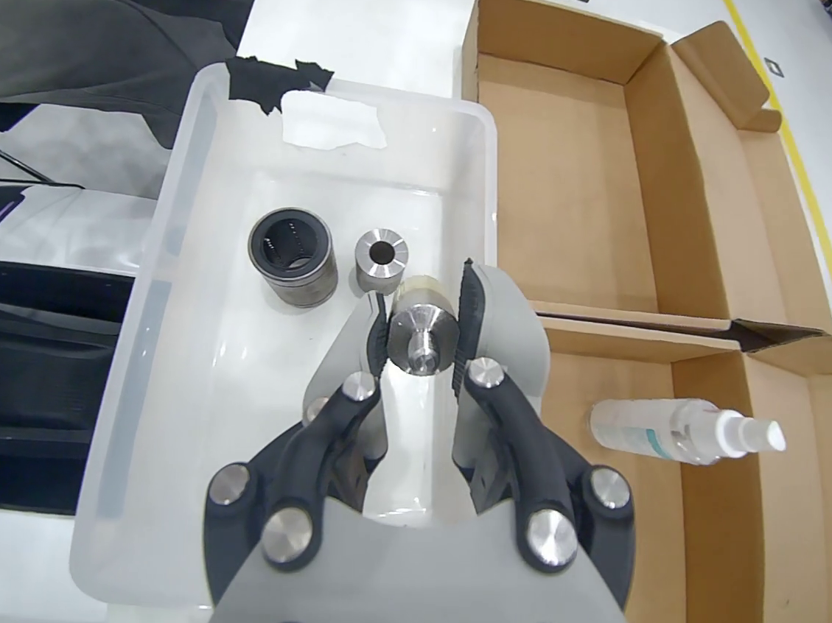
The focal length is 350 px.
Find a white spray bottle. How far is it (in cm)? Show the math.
Location: (674, 431)
Edge pixels: (687, 398), (687, 463)
Size in pixels = 463 - 398 = 65 px
Physical size ~ 4.0 cm
Depth = focal length * physical size / size in pixels = 350 * 4.0 / 65 = 21.5 cm
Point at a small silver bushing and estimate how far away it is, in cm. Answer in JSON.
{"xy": [380, 261], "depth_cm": 26.7}
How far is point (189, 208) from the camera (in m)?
0.212
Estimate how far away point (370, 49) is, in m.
0.368
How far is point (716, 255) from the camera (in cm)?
29.0
